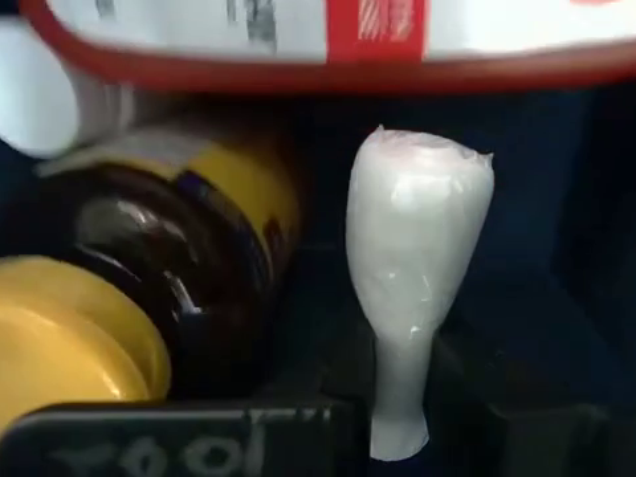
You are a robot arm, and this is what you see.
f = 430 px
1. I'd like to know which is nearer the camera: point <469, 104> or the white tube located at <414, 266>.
The white tube located at <414, 266>
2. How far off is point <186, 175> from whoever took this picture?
About 11.2 centimetres
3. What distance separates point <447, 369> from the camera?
About 7.3 centimetres
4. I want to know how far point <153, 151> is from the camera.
About 11.6 centimetres
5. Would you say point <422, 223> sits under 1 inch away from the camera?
No
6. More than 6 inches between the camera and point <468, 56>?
No
